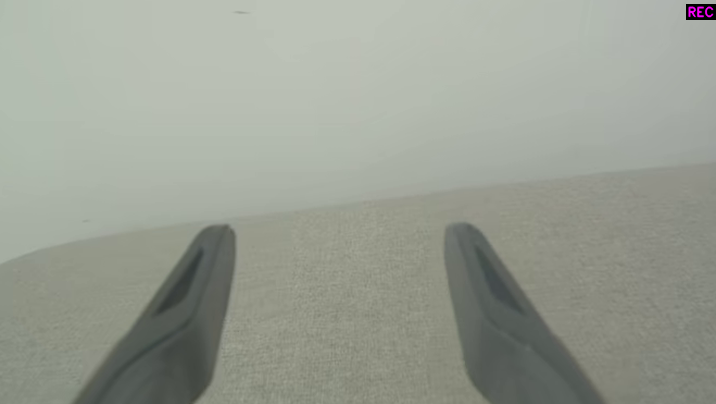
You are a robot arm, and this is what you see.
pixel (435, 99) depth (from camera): 24.8 inches.
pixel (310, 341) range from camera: 12.4 inches.
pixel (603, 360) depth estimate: 10.5 inches.
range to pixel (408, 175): 26.5 inches.
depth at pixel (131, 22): 23.6 inches.
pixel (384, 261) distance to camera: 15.0 inches.
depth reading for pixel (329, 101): 25.0 inches.
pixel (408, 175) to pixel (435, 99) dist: 4.0 inches.
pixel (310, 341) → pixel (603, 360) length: 6.3 inches.
